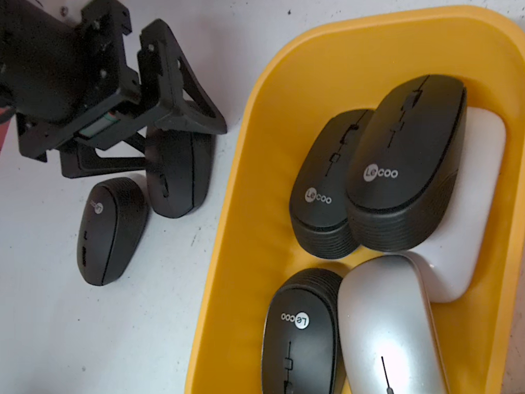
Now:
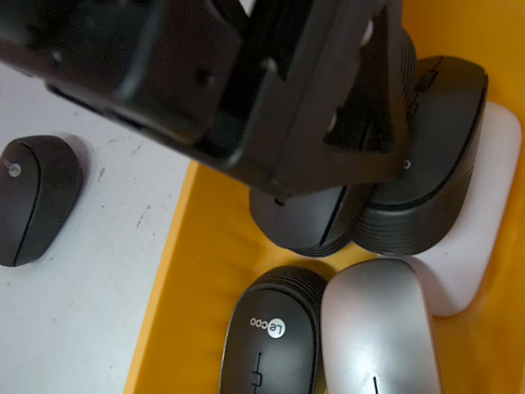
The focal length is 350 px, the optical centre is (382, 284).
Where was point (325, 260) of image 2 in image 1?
[341, 260]
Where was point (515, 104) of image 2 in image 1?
[498, 108]
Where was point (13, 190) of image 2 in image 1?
[98, 224]
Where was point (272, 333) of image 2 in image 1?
[299, 325]
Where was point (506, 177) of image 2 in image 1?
[491, 174]
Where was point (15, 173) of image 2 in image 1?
[99, 210]
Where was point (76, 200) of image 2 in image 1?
[144, 228]
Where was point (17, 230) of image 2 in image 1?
[103, 256]
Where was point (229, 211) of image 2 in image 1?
[260, 226]
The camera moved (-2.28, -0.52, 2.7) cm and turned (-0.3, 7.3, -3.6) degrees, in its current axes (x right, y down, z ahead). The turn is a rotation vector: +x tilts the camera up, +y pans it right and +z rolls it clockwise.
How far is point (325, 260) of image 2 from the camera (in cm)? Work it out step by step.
Match in image 1: (341, 260)
Lens distortion: small
Without the rotation = (341, 260) rotated by (0.3, -7.3, 3.6) degrees = (297, 254)
Shift in x = 297 - 325 = -28 px
Pixels from centre = 297 - 382 = -85 px
Depth = (focal length * move right - pixels from centre * move ahead) / shift = (350 * (-2.28) - (-85) * 2.7) / (-28) = (-798 - (-229.5)) / (-28) = -568.5 / (-28) = 20.3 cm
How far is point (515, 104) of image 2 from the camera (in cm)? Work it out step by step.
Match in image 1: (498, 108)
Lens distortion: small, but non-square pixels can throw off triangulation
Depth ≈ 17.9 cm
